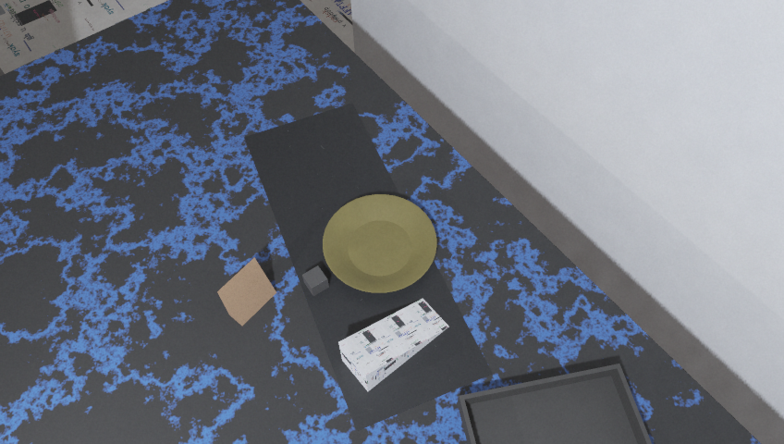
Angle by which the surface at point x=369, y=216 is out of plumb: 68°
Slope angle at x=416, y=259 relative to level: 26°
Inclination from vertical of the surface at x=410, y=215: 59°
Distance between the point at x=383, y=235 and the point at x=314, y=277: 149 mm
